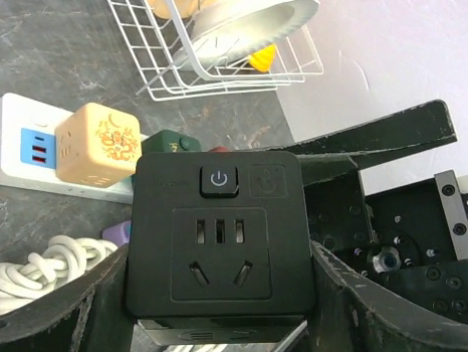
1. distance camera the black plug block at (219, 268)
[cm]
12.3 centimetres
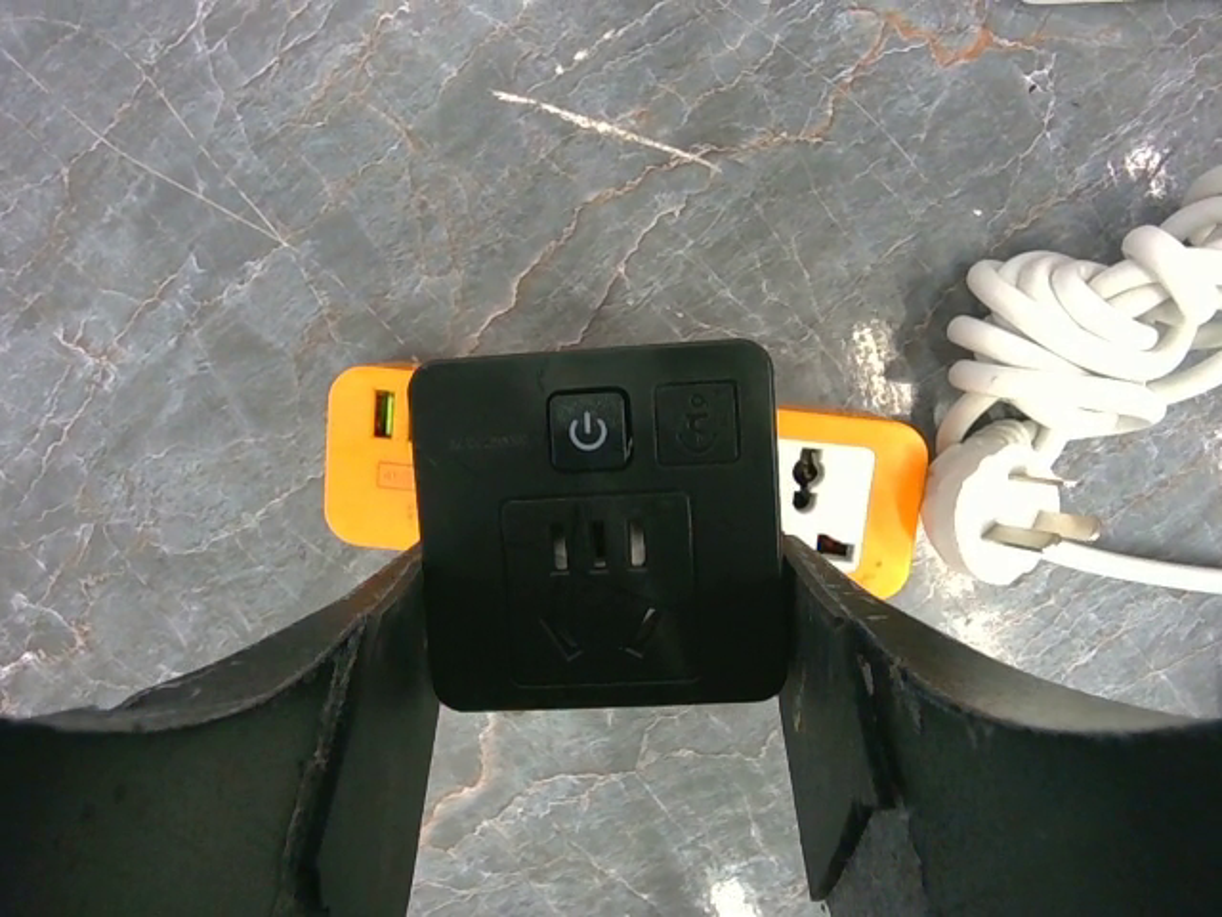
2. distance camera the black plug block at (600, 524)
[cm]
12.2 centimetres
